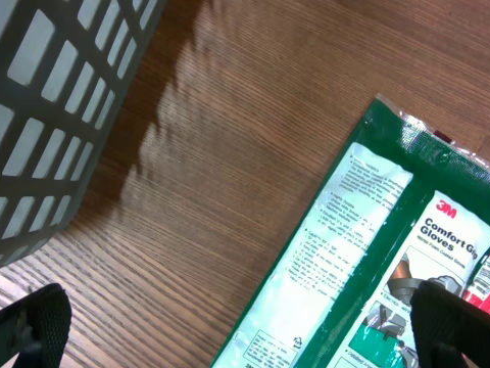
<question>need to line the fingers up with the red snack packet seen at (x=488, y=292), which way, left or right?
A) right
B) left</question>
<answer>A</answer>
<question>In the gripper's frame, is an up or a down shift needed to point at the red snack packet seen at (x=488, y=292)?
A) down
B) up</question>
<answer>A</answer>
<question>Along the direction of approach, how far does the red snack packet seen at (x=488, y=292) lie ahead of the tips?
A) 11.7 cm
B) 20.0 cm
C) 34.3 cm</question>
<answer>A</answer>
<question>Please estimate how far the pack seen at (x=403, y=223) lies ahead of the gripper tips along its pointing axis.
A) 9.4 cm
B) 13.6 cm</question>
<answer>B</answer>
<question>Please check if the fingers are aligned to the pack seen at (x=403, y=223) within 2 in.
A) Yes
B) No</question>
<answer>B</answer>
